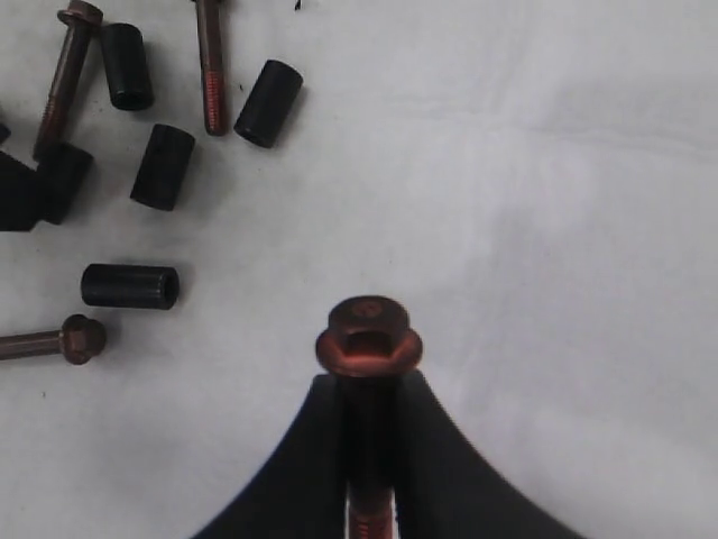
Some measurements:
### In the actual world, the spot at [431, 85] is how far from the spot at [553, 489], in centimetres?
Close to 17.3 cm.

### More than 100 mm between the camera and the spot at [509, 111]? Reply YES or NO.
YES

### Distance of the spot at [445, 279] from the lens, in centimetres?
Roughly 23.0 cm from the viewpoint.

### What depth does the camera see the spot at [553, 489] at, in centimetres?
Roughly 21.6 cm from the viewpoint.

